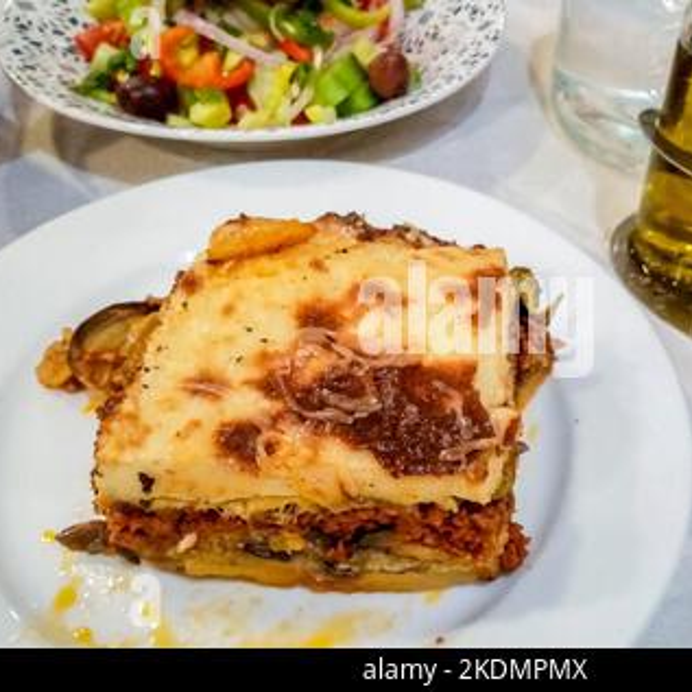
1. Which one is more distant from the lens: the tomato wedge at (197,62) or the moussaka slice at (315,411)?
The tomato wedge, by depth.
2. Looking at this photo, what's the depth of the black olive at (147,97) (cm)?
Looks like 54.0 centimeters.
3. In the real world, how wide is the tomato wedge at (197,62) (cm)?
Just about 2.0 centimeters.
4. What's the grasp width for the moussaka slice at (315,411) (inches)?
I'd say 4.2 inches.
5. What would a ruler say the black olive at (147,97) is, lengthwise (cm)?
I'd put the black olive at (147,97) at 2.4 centimeters.
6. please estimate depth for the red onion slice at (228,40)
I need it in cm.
The camera is 57.0 centimeters from the red onion slice at (228,40).
